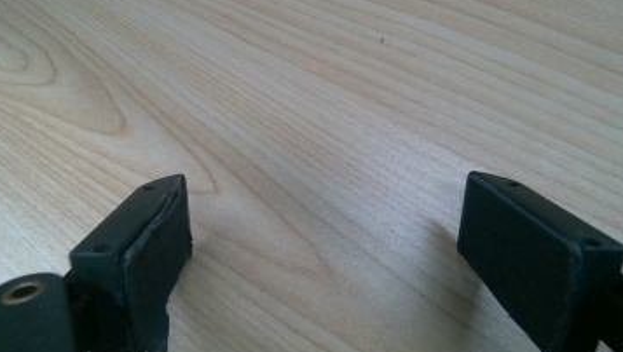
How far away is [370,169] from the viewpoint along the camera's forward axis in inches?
4.72

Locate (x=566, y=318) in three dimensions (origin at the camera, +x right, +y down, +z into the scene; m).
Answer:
(0.042, 0.023, 0.065)

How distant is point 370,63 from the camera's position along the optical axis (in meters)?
0.14

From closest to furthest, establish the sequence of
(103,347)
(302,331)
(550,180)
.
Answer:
(103,347) < (302,331) < (550,180)

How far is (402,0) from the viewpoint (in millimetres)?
158

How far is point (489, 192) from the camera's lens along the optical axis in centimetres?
8.3

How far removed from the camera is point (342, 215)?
4.43 inches

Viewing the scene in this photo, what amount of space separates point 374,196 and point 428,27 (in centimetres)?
7.9

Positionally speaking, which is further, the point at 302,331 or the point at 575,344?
the point at 302,331

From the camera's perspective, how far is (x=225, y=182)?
4.57 inches

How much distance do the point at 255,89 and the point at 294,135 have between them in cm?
2.4

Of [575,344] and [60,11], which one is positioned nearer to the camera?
[575,344]

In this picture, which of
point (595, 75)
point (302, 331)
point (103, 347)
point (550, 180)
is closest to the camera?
point (103, 347)

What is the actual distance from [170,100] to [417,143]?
0.281ft

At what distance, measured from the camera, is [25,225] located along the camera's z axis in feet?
0.35

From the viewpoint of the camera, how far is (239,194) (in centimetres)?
11.4

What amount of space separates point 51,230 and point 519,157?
0.476 feet

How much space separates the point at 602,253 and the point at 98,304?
0.266 ft

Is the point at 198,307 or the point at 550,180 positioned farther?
the point at 550,180

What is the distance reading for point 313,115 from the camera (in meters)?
0.13

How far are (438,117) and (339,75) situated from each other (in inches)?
1.48

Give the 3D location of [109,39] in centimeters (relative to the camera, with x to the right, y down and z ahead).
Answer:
(-7.9, -5.4, 14.3)

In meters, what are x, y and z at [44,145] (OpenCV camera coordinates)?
(-0.088, -0.010, 0.120)
